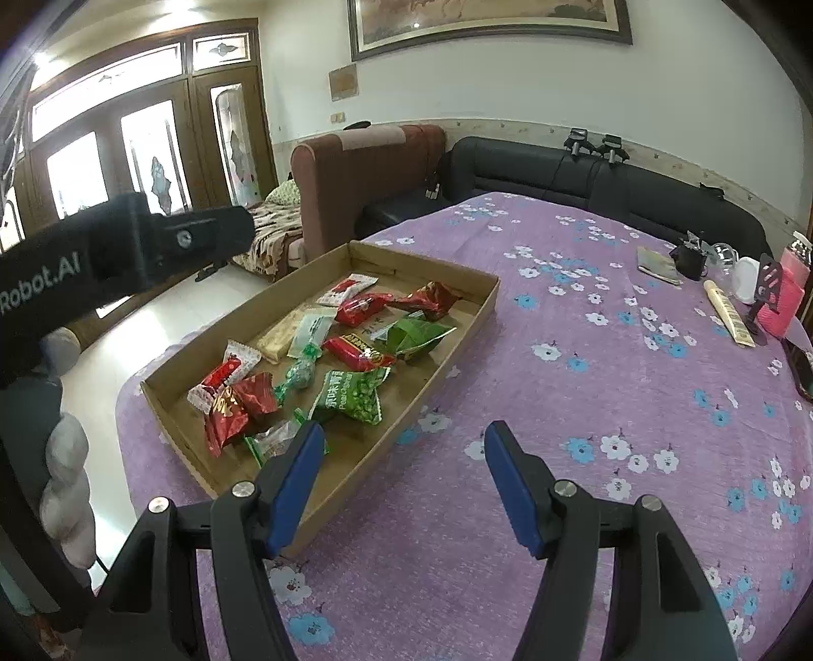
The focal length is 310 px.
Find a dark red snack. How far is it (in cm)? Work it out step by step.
Position in the image: (360, 308)
Opposite edges: (338, 322), (383, 292)
Apparent size = sqrt((383 - 338)^2 + (322 - 292)^2) = 54 px
Actual size ≈ 5.6 cm
Depth = focal length * actual size / apparent size = 310 * 5.6 / 54 = 32.1 cm
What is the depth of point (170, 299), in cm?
214.5
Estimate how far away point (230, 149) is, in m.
2.308
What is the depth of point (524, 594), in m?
0.121
